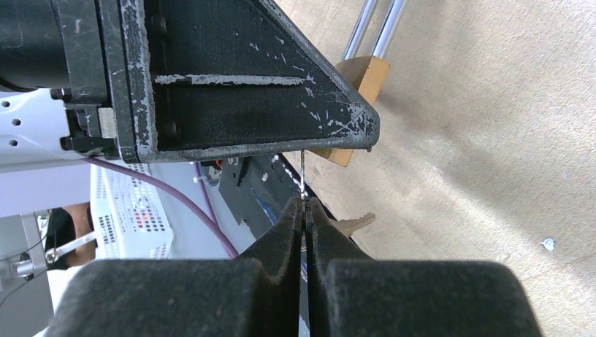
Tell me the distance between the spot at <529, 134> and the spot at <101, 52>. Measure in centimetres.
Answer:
I'd say 16.7 centimetres.
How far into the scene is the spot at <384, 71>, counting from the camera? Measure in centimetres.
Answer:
Roughly 12.4 centimetres.
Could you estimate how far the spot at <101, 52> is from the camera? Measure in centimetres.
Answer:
Approximately 9.5 centimetres.
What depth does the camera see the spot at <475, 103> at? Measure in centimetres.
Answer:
15.3 centimetres, roughly.
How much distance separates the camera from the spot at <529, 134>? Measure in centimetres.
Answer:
Roughly 13.6 centimetres from the viewpoint.
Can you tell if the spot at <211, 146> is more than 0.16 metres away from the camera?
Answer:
no
